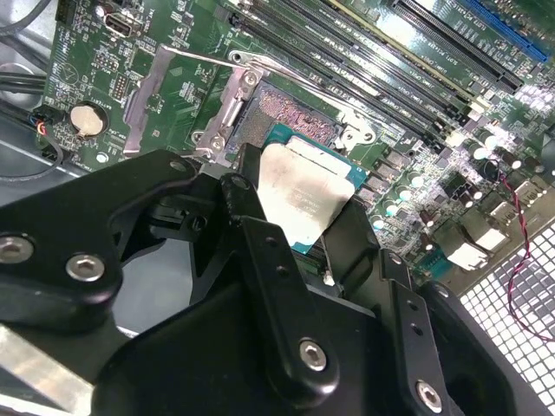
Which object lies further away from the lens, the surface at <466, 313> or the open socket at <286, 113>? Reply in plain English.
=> The open socket at <286, 113> is deeper.
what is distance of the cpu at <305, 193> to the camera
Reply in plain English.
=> Its depth is about 15.0cm.
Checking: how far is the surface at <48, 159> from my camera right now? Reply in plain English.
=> That's 22.7cm.
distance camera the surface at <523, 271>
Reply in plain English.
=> Somewhere near 21.2cm.
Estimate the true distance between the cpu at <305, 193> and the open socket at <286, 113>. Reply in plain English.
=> That's roughly 8.0cm.
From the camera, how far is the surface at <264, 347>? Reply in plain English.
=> Close to 6.7cm.
